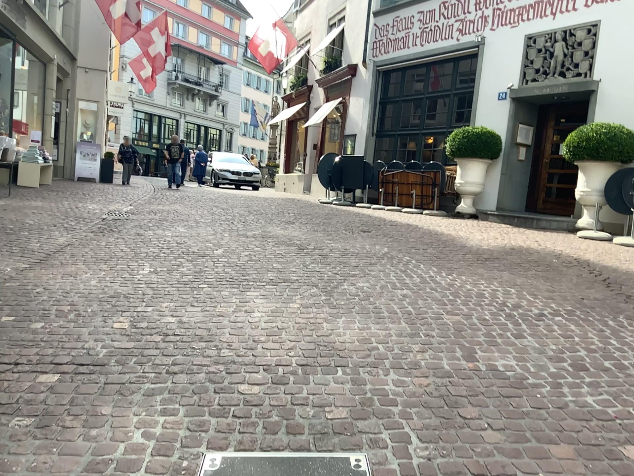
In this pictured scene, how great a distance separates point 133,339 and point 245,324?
2.34 ft

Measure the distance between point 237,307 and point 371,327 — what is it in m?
1.00

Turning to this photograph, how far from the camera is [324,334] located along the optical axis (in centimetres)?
338

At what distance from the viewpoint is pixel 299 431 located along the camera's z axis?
228cm

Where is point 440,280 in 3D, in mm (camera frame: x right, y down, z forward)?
(1191, 387, 4871)

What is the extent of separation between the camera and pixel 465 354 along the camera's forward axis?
3146mm

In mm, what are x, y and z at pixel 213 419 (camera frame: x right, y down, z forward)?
(-439, 802, 2340)

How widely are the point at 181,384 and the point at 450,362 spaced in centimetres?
151

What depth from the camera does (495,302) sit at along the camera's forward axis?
4.21 metres

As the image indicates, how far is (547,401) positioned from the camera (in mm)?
2617

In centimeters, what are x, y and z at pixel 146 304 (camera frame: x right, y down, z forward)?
(-122, 49, 387)

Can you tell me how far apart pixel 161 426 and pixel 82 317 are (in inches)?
63.2

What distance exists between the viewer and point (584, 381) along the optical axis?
285cm

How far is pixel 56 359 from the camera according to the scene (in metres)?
2.86

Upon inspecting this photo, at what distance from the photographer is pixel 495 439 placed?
226cm

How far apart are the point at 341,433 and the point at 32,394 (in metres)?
1.46

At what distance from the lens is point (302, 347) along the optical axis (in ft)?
10.4
